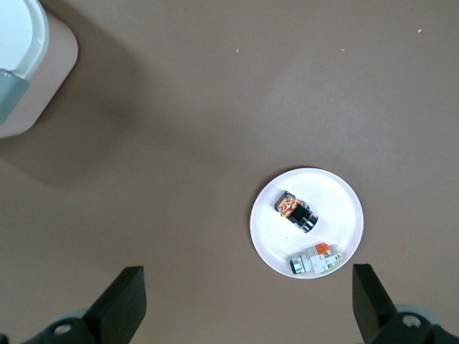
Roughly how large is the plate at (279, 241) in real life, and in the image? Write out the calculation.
Physical size ≈ 18.4 cm
Opposite edges: (250, 223), (362, 223)
Size in the image = 362 - 250 = 112 px
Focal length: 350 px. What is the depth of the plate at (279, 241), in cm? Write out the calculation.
Depth = focal length × physical size / size in the image = 350 × 18.4 / 112 = 57.5 cm
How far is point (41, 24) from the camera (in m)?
0.40
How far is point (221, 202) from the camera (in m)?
0.58
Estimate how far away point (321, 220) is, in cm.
58.5
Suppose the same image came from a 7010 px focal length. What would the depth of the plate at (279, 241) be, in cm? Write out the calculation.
Depth = focal length × physical size / size in the image = 7010 × 18.4 / 112 = 1151.6 cm
